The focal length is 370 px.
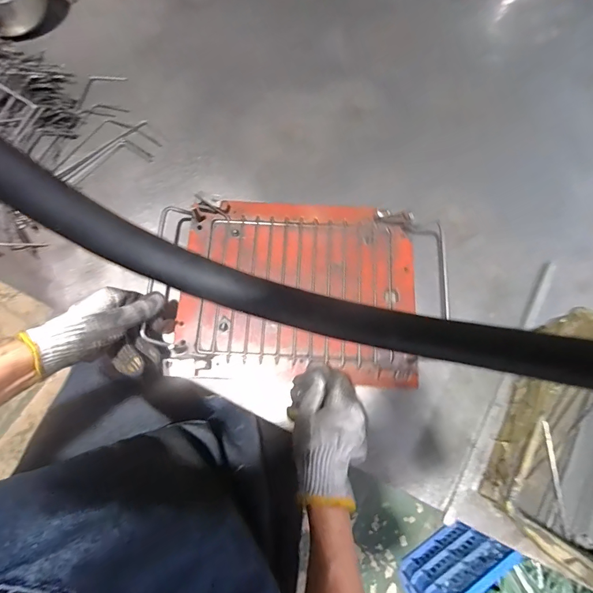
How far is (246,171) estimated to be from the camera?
557 mm

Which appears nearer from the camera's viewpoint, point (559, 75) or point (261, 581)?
point (261, 581)

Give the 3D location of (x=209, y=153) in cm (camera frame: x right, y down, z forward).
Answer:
(-13.0, -21.3, 55.5)

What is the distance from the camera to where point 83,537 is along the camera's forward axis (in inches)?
9.75

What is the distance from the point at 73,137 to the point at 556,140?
0.732 m

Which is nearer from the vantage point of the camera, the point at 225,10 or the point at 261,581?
the point at 261,581

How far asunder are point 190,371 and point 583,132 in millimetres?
673

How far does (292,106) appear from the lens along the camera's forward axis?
57.5cm

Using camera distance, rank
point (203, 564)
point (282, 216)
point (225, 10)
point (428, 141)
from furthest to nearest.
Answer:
point (225, 10) > point (428, 141) > point (282, 216) > point (203, 564)

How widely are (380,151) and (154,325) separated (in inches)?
16.13

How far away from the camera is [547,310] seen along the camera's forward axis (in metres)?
0.479

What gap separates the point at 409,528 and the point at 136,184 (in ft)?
3.509

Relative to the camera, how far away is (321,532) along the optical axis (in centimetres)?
34.9

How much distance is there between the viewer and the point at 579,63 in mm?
608

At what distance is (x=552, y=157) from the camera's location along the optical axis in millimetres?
554

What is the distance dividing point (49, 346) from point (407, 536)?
3.400 ft

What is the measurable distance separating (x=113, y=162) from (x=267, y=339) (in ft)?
1.164

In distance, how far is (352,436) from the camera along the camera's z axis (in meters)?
0.381

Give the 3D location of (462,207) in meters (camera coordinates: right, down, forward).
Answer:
(0.239, -0.127, 0.536)

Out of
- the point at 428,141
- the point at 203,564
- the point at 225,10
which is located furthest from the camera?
the point at 225,10

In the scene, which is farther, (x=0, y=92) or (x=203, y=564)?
(x=0, y=92)

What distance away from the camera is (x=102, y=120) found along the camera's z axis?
1.899 feet

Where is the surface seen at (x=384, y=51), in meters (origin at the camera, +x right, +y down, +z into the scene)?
(0.141, -0.394, 0.599)
